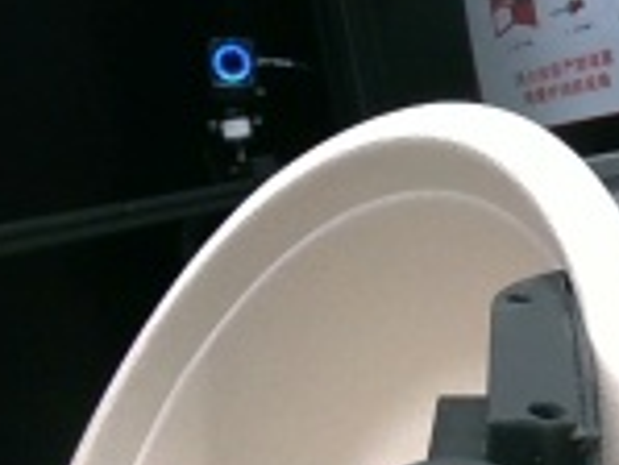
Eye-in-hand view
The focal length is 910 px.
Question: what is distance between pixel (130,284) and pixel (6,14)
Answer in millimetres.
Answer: 399 mm

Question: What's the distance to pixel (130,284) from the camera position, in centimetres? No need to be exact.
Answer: 143 cm

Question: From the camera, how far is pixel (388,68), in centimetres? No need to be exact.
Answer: 154 cm

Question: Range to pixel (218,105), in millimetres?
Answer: 1511 mm

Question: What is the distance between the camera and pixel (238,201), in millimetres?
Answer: 1481 mm

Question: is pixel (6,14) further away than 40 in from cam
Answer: yep

